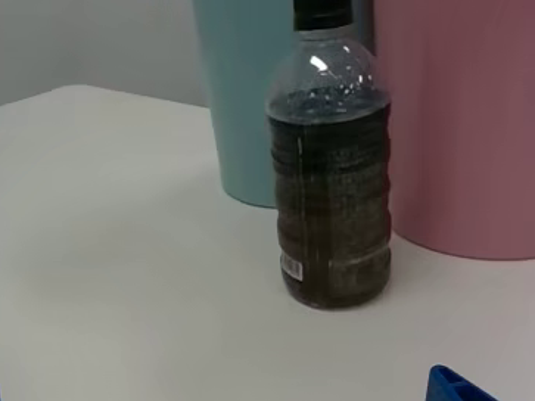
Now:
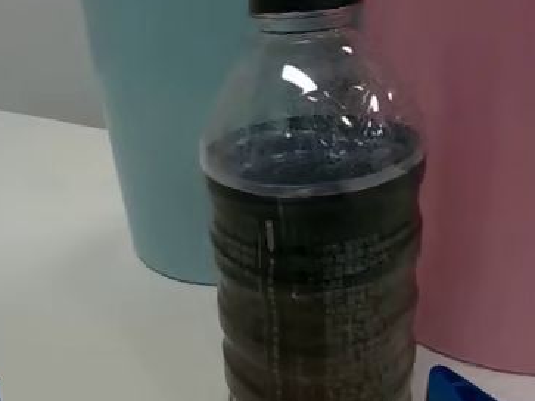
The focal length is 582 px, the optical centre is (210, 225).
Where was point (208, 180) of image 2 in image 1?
[270, 118]
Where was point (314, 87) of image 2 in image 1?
[326, 68]
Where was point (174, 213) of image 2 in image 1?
[251, 156]
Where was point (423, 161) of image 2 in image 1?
[387, 109]
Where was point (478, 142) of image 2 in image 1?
[438, 103]
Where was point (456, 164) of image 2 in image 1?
[426, 117]
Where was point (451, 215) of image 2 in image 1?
[426, 151]
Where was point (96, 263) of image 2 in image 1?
[195, 194]
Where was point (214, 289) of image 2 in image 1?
[277, 210]
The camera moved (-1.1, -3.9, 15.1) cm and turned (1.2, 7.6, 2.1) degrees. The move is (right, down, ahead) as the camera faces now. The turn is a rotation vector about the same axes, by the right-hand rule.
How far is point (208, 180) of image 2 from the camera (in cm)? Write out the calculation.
In image 1: (270, 118)
Lens distortion: small
Corrected for the turn = (270, 118) rotated by (-1.2, -7.6, -2.1) degrees = (189, 130)
Parallax in y = 130 - 180 = -50 px
Pixels from centre = 130 - 225 = -95 px
Depth = (focal length × move down - pixels from centre × move ahead) / parallax = (582 × (-3.9) - (-95) × 15.1) / (-50) = (-2269.8 - (-1434.5)) / (-50) = -835.3 / (-50) = 16.7 cm
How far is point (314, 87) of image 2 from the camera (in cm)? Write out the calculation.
In image 1: (326, 68)
Lens distortion: small
Corrected for the turn = (326, 68) rotated by (-1.2, -7.6, -2.1) degrees = (242, 81)
Parallax in x = 242 - 314 = -72 px
Pixels from centre = 242 - 210 = 32 px
Depth = (focal length × move right - pixels from centre × move ahead) / parallax = (582 × (-1.1) - 32 × 15.1) / (-72) = (-640.2 - 483.2) / (-72) = -1123.4 / (-72) = 15.6 cm
